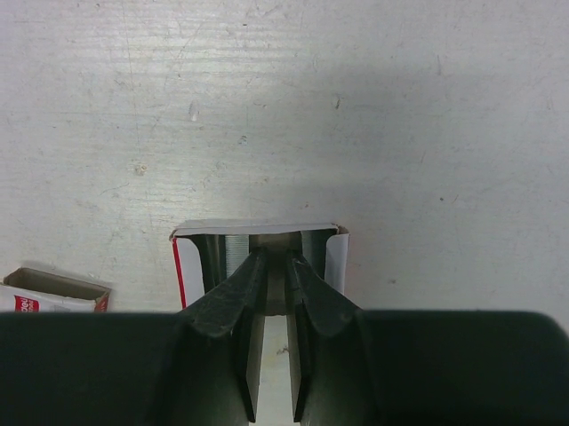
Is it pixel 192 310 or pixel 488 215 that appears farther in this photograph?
pixel 488 215

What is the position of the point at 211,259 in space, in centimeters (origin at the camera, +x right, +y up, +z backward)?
(-3.0, -2.0, -14.7)

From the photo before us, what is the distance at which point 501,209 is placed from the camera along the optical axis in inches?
5.67

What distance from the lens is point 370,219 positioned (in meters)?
0.145

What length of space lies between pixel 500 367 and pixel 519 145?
0.134 meters

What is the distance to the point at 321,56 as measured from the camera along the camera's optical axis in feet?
0.412

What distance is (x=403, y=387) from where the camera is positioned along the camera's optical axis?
0.030 metres

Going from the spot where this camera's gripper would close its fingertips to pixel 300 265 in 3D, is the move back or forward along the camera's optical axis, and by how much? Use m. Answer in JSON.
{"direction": "back", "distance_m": 0.031}

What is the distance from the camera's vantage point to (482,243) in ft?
0.489

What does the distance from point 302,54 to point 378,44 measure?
0.027 metres

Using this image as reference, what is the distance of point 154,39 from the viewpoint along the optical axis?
12.4 cm

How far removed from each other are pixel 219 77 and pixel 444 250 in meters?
0.116

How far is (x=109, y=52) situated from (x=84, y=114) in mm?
25

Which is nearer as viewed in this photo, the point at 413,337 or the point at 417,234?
the point at 413,337

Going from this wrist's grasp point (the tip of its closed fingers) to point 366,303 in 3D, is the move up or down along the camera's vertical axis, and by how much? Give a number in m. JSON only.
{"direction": "down", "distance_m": 0.023}

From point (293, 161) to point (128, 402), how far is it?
0.380ft

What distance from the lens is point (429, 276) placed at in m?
0.154

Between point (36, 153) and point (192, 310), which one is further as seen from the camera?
point (36, 153)

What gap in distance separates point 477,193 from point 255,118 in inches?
3.73

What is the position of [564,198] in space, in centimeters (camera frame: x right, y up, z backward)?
(11.6, 0.6, -14.3)

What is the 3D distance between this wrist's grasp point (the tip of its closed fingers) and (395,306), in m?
0.060

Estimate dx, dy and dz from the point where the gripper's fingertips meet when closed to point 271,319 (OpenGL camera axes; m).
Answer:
(-0.002, -0.031, -0.011)

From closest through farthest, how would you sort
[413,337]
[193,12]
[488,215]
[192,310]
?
1. [413,337]
2. [192,310]
3. [193,12]
4. [488,215]

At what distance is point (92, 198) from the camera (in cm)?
14.2

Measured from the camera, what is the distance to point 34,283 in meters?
0.149

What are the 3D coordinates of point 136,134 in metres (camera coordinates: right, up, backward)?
(-0.056, 0.030, -0.134)

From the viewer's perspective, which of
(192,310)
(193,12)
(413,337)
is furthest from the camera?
(193,12)
